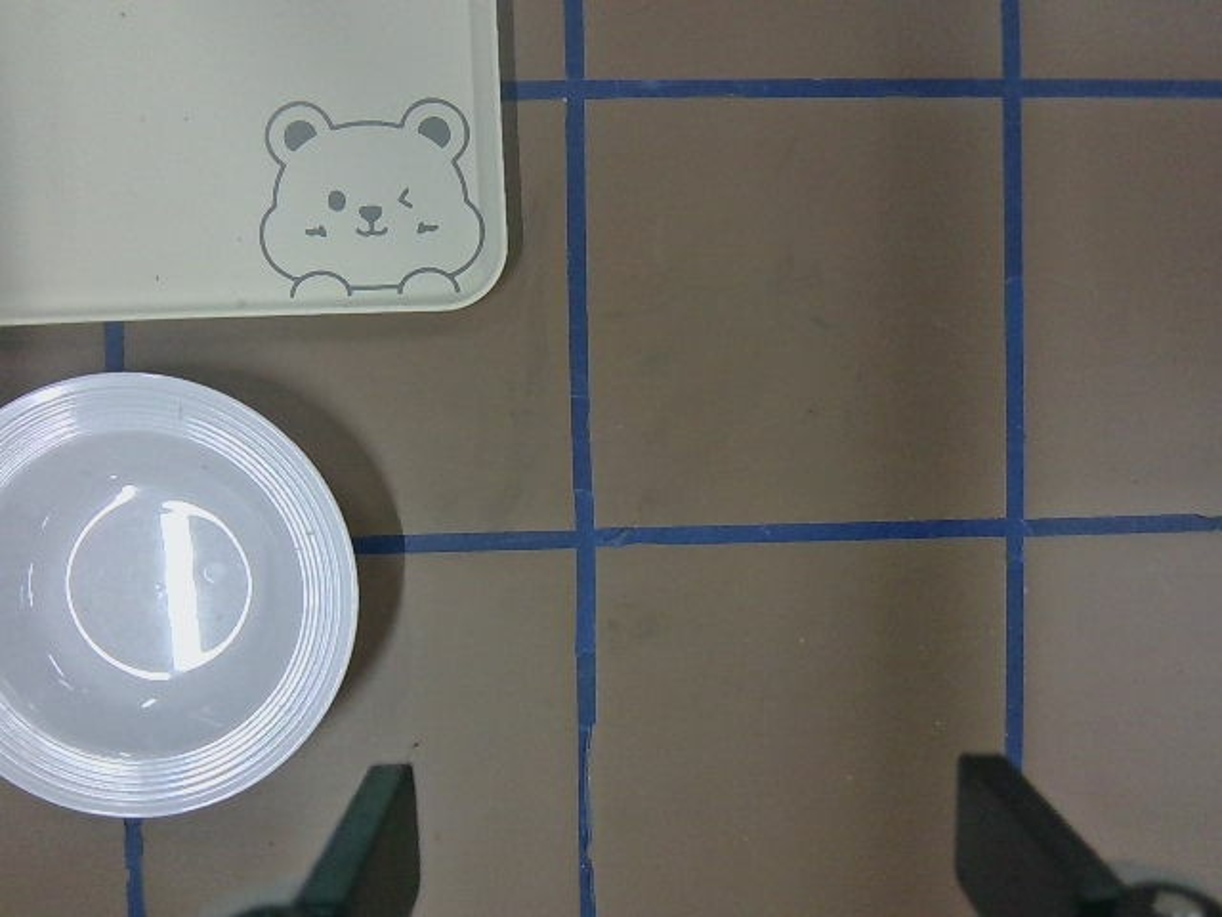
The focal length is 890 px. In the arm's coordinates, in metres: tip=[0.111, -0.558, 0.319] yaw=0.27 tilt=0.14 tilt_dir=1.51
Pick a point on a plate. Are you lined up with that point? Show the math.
Plate: at (180, 568)
Where the gripper would land: (613, 578)
Gap right in the image ≈ -0.227 m
Gap up in the image ≈ 0.012 m
Image right, in the arm's axes = (cos(yaw), sin(yaw)) = (cos(0.27), sin(0.27)) = (0.964, 0.267)
Image up, in the arm's axes = (-sin(yaw), cos(yaw)) = (-0.267, 0.964)
Move = gap right × image right + gap up × image up = -0.227 × (0.964, 0.267) + 0.012 × (-0.267, 0.964) = (-0.222, -0.049) m
Goal = tip + move = (0.111, -0.558) + (-0.222, -0.049) = (-0.111, -0.607) m
Distance to move = √((-0.222)² + (-0.049)²) = 0.227 m
Lined up (within 0.02 m)? 0.227 ≥ 0.02, so no
